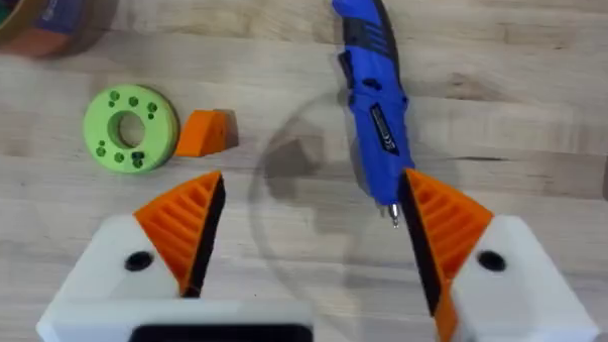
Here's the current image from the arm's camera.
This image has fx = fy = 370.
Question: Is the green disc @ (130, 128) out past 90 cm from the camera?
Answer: no

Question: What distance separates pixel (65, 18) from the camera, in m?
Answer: Looks like 0.325 m.

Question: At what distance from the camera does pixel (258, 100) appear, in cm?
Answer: That's 37.6 cm.

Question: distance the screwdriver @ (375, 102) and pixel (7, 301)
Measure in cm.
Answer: About 44.9 cm, straight-line.

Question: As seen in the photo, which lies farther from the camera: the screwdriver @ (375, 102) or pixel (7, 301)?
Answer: Pixel (7, 301).

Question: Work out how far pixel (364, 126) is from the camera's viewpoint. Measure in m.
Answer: Around 0.338 m.

